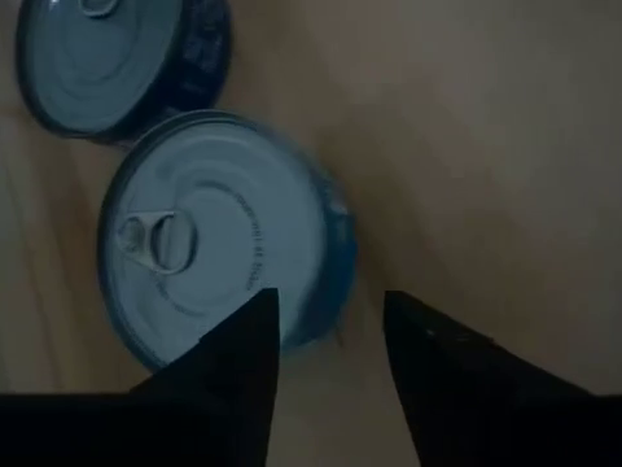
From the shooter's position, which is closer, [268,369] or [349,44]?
[268,369]

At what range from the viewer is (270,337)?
0.277 feet

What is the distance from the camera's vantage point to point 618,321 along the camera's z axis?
0.115m

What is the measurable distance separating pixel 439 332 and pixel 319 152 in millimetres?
83

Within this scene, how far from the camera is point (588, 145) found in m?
0.115

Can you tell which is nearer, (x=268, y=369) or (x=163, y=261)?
(x=268, y=369)

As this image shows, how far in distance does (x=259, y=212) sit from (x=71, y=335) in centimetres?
13.4

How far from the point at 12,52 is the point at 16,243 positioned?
101 mm

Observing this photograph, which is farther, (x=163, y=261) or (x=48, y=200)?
(x=48, y=200)

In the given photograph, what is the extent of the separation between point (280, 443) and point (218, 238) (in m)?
0.085

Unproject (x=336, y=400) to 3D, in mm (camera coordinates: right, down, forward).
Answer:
(9, 58, 146)

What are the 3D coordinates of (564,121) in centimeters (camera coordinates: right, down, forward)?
(7.0, -3.1, 11.7)

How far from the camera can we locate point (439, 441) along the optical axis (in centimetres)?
7.5

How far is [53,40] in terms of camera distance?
0.509 feet

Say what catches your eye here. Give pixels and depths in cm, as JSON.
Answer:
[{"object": "blue-sided tin", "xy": [223, 227], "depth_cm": 11.7}]

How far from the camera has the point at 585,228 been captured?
0.118m

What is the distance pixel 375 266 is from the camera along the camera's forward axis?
0.139m

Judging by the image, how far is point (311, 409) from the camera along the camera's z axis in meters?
0.149
